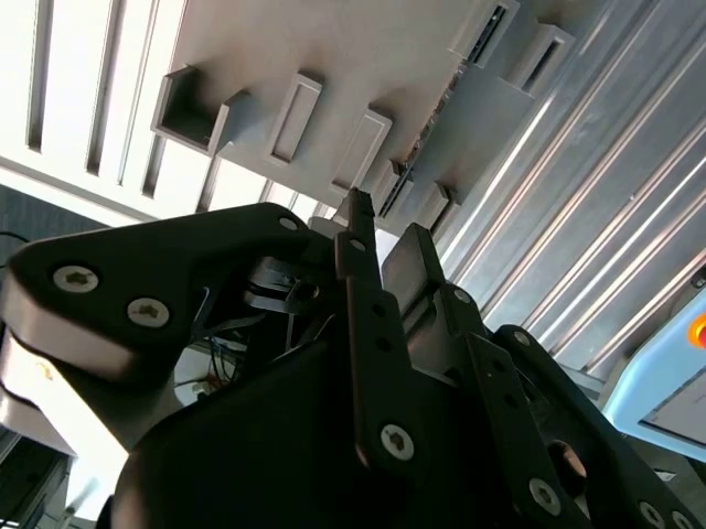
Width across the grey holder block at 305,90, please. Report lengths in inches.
0.7 in

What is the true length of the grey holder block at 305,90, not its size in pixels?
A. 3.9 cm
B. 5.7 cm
B. 5.7 cm

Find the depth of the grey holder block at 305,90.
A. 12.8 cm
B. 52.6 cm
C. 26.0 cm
C. 26.0 cm

